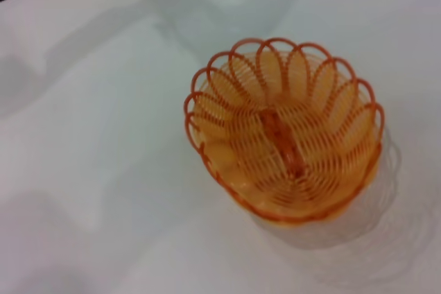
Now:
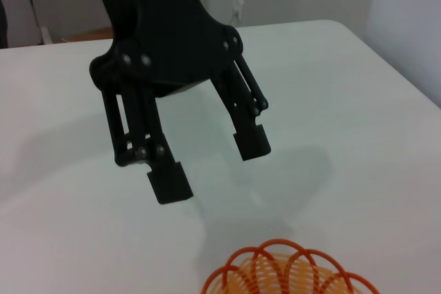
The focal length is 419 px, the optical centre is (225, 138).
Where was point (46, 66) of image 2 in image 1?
[43, 1]
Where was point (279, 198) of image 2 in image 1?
[255, 34]
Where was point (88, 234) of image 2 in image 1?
[111, 98]
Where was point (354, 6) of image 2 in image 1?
out of view
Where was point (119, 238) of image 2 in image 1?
[135, 95]
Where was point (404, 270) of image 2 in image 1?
[364, 49]
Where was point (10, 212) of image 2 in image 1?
[49, 102]
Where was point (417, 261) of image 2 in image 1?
[375, 40]
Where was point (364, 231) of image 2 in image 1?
[329, 34]
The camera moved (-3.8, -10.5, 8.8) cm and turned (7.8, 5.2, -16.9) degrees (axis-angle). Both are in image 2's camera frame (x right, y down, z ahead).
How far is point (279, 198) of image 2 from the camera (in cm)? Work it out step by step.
Same point in image 1: (255, 34)
Lens distortion: small
Corrected for the turn = (255, 34) rotated by (-7.8, -5.2, 16.9) degrees = (237, 100)
Disparity in y = 100 - 198 = -98 px
Pixels from centre = 100 - 138 = -38 px
Depth = (focal length * move down - pixels from centre * move ahead) / disparity = (419 * (-10.5) - (-38) * 8.8) / (-98) = (-4399.5 - (-334.4)) / (-98) = -4065.1 / (-98) = 41.5 cm
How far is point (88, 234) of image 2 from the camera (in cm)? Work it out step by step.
Same point in image 1: (111, 98)
Lens distortion: small
Corrected for the turn = (111, 98) rotated by (-7.8, -5.2, 16.9) degrees = (79, 116)
Disparity in y = 116 - 234 = -118 px
Pixels from centre = 116 - 138 = -22 px
Depth = (focal length * move down - pixels from centre * move ahead) / disparity = (419 * (-10.5) - (-22) * 8.8) / (-118) = (-4399.5 - (-193.6)) / (-118) = -4205.9 / (-118) = 35.6 cm
